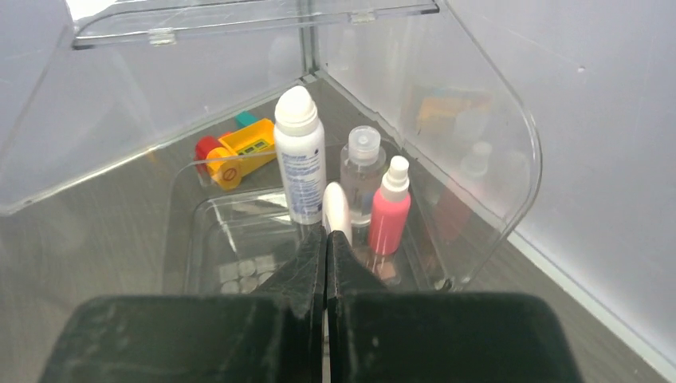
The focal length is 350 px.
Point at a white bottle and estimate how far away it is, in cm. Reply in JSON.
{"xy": [298, 155], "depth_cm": 28.7}
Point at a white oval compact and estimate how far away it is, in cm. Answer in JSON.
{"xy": [336, 209], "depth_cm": 27.8}
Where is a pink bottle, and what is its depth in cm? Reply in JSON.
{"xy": [390, 214], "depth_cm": 29.5}
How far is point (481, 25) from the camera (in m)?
0.403
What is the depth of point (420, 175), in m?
0.562
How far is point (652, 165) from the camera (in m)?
0.325
